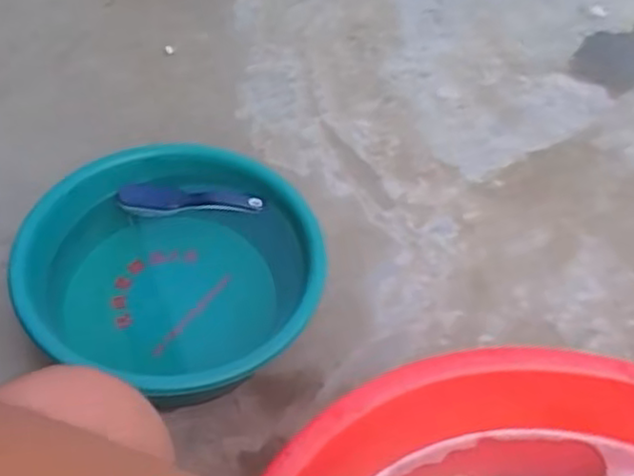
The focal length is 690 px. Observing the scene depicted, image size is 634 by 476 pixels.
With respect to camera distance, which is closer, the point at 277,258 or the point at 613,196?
the point at 277,258

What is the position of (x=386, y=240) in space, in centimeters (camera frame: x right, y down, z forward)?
(8.9, 0.2, 98.0)

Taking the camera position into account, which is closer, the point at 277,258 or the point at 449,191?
the point at 277,258

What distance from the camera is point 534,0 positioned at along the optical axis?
1.435m

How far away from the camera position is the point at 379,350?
2.864 feet

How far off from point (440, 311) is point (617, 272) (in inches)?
9.18

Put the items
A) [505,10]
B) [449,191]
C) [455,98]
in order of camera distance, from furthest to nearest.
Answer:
1. [505,10]
2. [455,98]
3. [449,191]

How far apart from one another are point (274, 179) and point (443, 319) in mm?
273

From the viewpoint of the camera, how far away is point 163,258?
2.827 feet

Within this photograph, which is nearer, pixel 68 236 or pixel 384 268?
pixel 68 236

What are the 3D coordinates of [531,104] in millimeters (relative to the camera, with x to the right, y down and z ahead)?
(340, -221, 1204)

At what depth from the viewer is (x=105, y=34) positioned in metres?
1.320

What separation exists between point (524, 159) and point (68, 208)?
68.7 cm

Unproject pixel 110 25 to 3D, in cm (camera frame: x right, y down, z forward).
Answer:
(-41.5, -43.0, 132.4)

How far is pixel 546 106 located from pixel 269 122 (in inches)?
17.83

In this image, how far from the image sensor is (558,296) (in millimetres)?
926

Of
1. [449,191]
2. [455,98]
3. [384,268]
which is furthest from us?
[455,98]

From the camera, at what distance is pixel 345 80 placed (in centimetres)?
120.2

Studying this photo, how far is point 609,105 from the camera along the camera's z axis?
121.0 cm

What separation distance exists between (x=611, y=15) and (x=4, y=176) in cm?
114.2

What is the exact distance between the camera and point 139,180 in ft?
2.879

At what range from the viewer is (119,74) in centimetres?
114.3

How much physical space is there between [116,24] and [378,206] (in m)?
0.684
